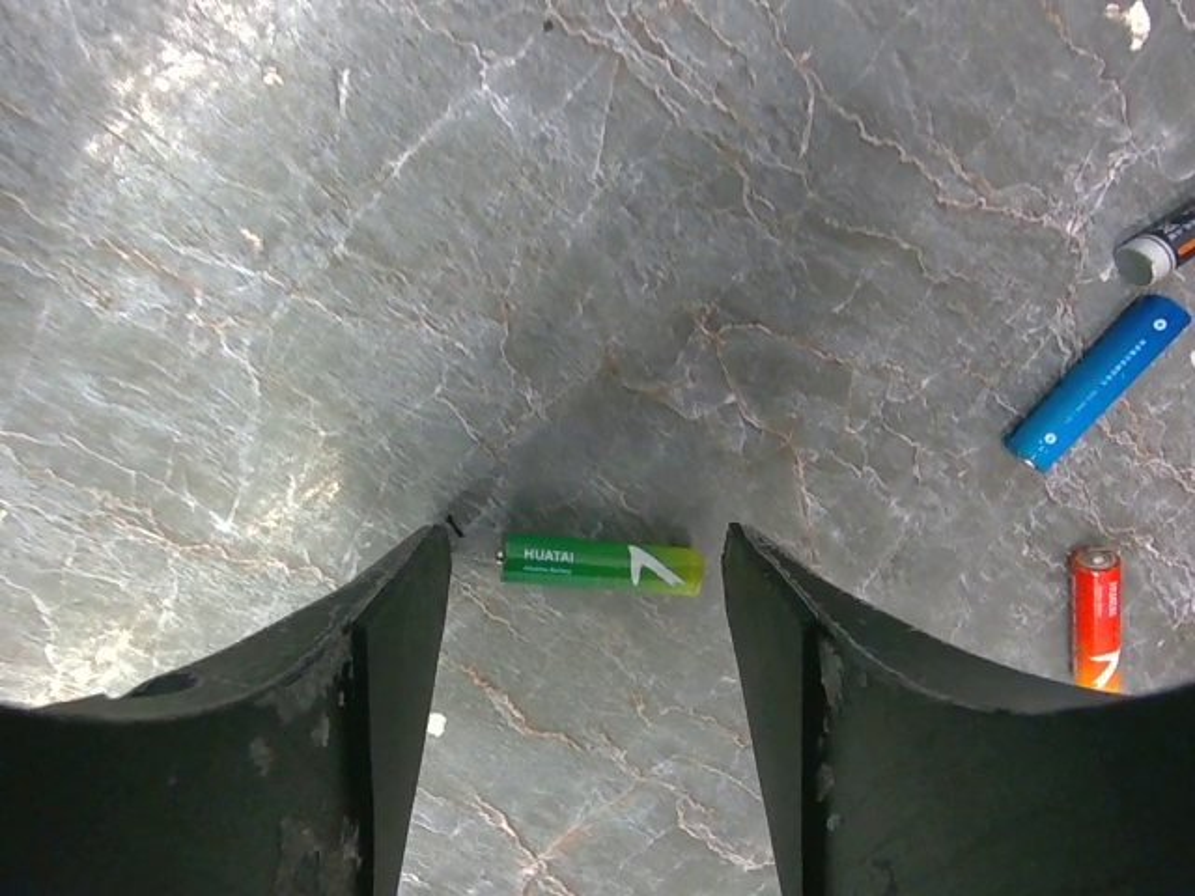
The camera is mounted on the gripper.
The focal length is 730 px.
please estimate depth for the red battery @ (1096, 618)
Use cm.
17.9 cm
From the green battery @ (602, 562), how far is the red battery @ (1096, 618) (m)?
0.127 m
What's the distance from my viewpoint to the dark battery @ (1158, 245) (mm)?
144 mm
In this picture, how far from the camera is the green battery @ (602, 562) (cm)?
15.1 cm
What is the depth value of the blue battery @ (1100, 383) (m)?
0.153 m
